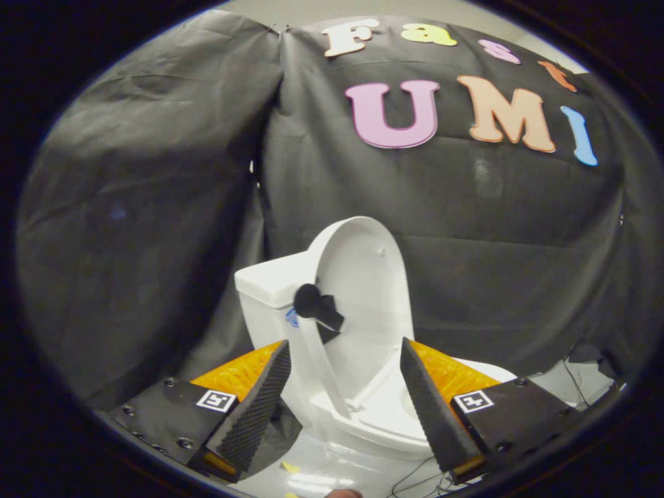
the tank seen at (x=268, y=283) or point (x=243, y=241) nearer to camera
the tank seen at (x=268, y=283)
which of point (x=273, y=235) and point (x=388, y=201) does the camera see from farther away
point (x=273, y=235)
From where this photo was taken, how far away is point (x=220, y=204)?
0.582 m
